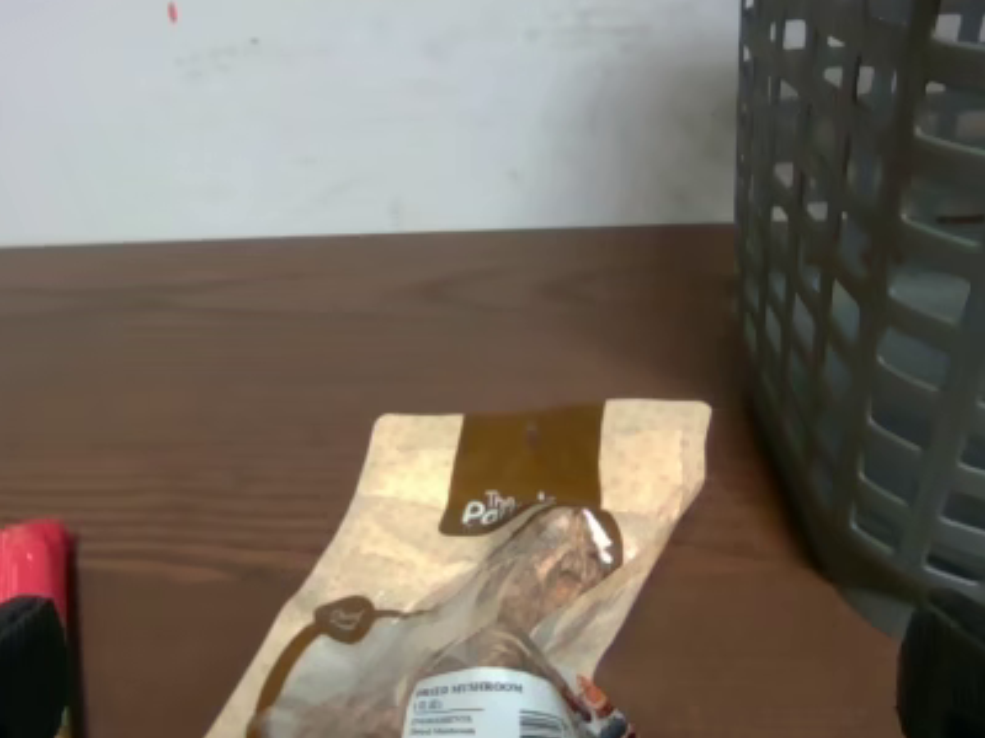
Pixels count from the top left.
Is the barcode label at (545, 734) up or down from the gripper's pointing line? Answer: down
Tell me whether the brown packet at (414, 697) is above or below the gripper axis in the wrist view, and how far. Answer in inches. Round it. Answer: 4 in down
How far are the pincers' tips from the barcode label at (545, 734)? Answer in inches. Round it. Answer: 5 in
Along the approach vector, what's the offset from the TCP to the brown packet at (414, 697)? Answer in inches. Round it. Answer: 4 in
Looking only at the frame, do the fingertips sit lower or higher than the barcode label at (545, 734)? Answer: higher
